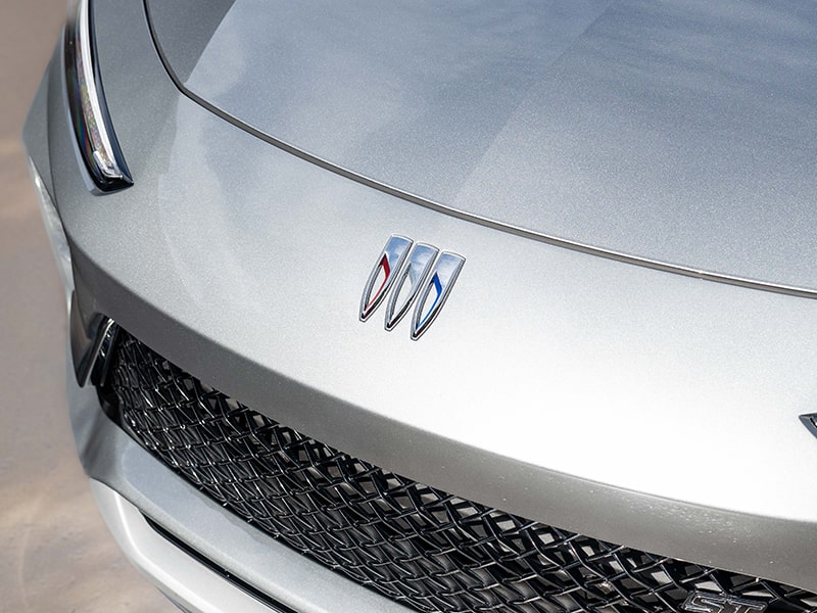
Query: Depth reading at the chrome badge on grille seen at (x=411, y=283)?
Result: 1.58 meters
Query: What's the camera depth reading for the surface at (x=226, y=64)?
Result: 1.85 meters
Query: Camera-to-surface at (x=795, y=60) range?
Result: 1.74 meters
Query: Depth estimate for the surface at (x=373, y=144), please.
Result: 1.72 meters
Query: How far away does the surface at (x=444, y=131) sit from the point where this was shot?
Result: 1.71 meters
